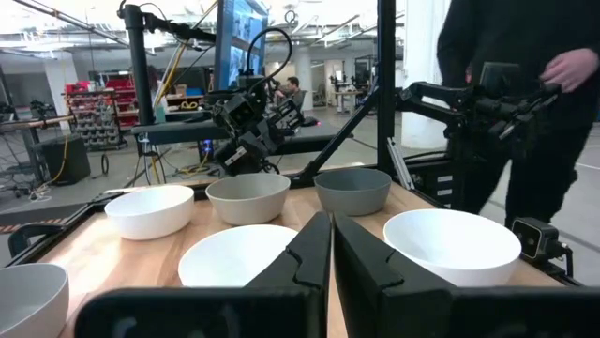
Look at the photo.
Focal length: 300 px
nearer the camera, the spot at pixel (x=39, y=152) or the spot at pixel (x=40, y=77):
the spot at pixel (x=39, y=152)
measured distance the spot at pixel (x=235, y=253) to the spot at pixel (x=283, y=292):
38 cm
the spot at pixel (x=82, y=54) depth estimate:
395 cm
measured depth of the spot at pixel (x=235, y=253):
39 cm
